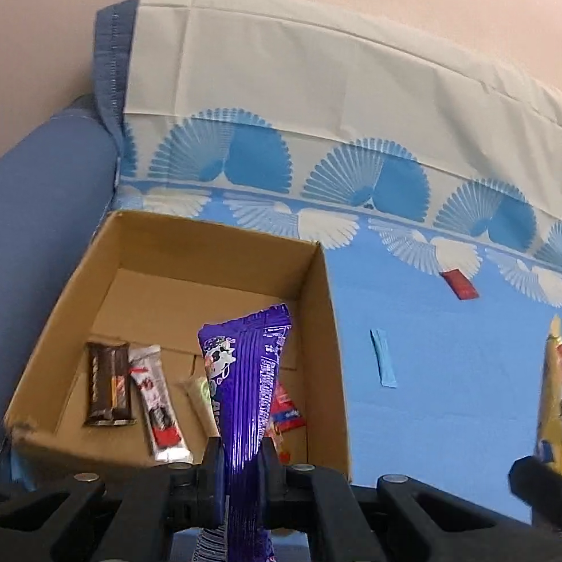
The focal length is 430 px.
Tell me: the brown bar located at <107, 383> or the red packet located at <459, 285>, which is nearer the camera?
The brown bar.
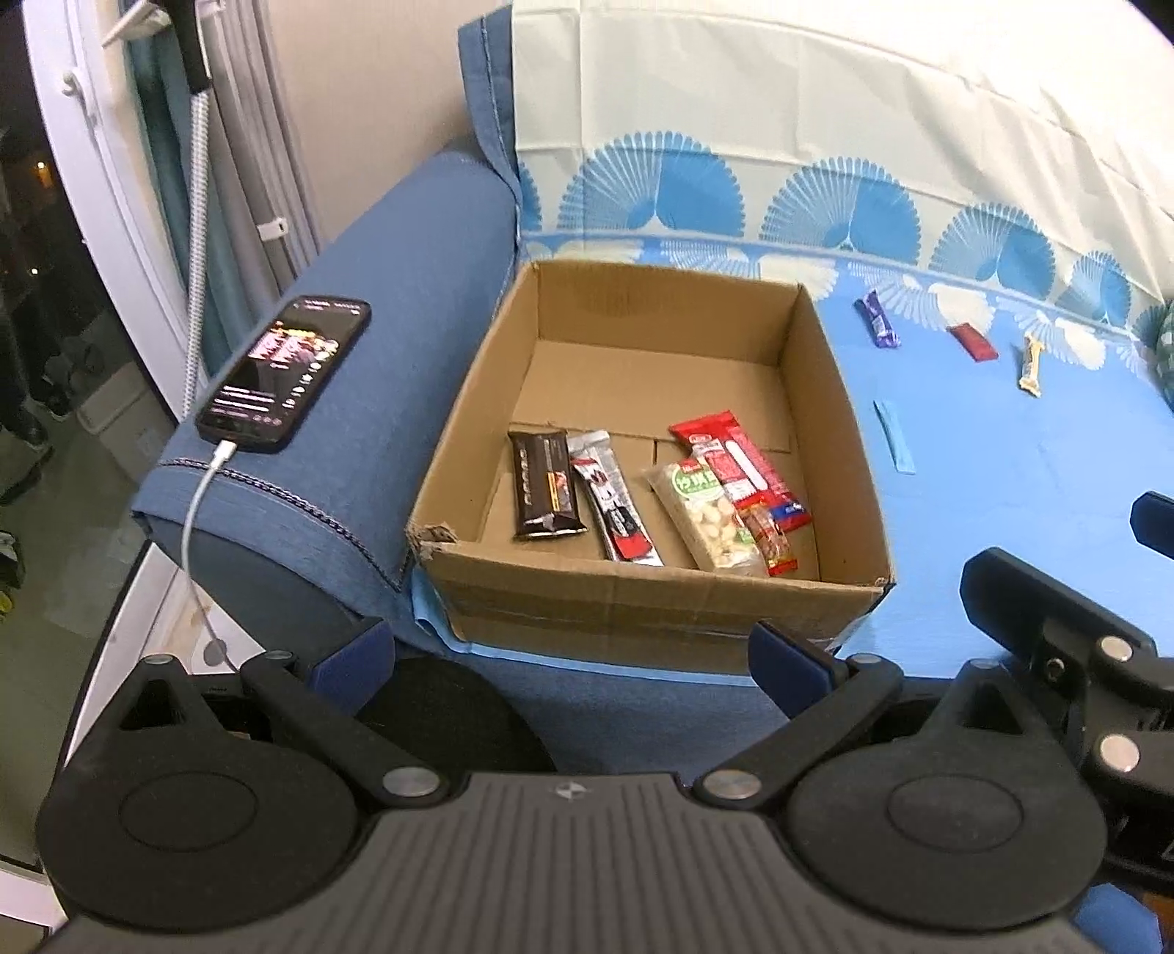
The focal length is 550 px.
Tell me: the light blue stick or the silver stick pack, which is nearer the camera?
The silver stick pack.
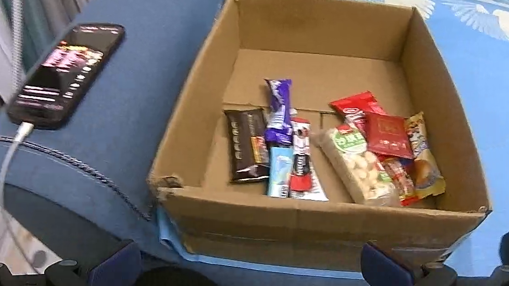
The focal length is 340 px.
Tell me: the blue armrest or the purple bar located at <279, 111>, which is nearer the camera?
The blue armrest.
